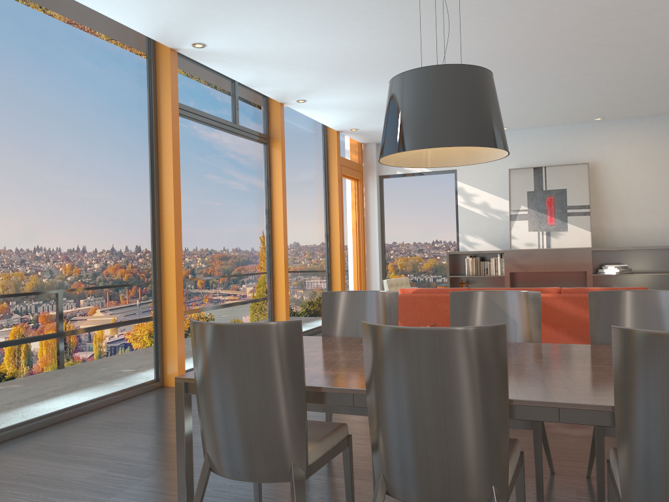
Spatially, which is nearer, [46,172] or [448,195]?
[46,172]

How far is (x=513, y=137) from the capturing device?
962cm

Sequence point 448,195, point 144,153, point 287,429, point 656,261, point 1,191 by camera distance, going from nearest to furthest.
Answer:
1. point 287,429
2. point 1,191
3. point 144,153
4. point 656,261
5. point 448,195

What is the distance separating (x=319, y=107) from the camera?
25.4ft

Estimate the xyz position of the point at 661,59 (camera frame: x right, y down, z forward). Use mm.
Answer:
(3455, -1973, 6122)

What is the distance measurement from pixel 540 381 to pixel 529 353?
584 mm

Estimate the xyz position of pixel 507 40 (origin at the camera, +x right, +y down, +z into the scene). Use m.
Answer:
(1.63, -1.93, 5.45)

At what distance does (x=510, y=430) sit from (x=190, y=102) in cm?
435

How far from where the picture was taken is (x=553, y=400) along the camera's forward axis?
1.84 m

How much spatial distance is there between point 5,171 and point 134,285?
4.96ft

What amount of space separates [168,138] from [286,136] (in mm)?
2822

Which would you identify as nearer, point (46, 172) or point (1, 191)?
point (1, 191)

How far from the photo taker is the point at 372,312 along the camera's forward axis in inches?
136

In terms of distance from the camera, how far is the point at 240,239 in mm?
6805

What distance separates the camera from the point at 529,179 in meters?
9.36

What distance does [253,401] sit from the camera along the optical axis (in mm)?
2024

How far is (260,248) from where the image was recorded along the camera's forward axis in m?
7.25

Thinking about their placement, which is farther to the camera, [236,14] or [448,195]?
[448,195]

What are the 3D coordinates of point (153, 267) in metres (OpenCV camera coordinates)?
(-1.67, 0.20, 5.37)

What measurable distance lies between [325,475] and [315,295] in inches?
223

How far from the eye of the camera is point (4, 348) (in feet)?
12.9

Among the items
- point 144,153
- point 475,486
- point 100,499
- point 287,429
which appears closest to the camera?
point 475,486

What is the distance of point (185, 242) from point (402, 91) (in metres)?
3.90
